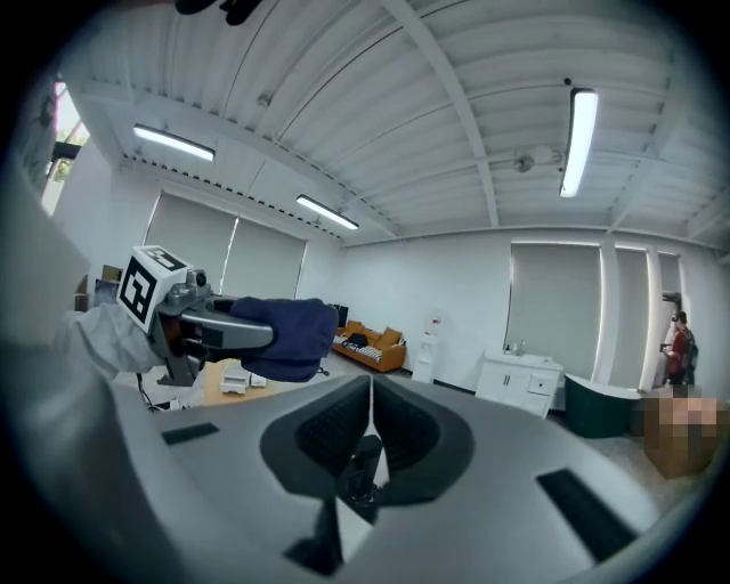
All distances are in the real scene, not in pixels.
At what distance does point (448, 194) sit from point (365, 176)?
1170 mm

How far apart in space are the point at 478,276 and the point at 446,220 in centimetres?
112.7

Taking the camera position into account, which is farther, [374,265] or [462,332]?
[374,265]

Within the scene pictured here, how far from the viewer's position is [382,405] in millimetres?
89

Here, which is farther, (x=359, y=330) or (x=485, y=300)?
(x=359, y=330)

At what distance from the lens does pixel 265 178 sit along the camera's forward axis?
2169 millimetres

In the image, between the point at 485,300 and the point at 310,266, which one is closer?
the point at 485,300

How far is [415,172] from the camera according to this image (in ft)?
5.995

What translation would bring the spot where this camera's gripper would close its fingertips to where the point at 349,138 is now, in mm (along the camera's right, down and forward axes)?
(-238, -1637, 1331)

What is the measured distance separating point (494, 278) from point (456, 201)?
1.331m

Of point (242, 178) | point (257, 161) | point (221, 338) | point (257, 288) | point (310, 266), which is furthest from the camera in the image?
point (310, 266)

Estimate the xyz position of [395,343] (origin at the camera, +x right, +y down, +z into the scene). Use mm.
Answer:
(415, 999, 3133)

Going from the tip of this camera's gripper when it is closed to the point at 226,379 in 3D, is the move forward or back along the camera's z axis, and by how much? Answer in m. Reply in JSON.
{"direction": "forward", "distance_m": 0.783}

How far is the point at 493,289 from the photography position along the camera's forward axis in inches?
93.84

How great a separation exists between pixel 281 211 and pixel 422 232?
3.024 meters

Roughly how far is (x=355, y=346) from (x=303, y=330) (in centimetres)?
313.1

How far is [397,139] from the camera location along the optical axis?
1.382 meters

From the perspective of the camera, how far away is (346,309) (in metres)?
4.115

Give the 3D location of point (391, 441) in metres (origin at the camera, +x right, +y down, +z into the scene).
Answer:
(0.011, 0.087, 0.079)

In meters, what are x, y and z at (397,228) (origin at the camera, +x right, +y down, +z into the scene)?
(0.498, -1.269, 3.381)

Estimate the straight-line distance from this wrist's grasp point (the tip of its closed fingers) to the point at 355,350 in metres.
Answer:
3.141

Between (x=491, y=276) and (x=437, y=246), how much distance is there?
110.0cm

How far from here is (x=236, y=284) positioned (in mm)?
2992

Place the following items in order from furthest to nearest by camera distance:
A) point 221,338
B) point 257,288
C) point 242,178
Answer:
1. point 257,288
2. point 242,178
3. point 221,338

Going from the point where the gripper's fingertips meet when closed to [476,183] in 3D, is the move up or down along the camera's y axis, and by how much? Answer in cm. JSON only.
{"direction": "up", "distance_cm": 138.4}

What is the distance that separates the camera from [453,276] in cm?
280.4

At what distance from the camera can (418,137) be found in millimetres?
1310
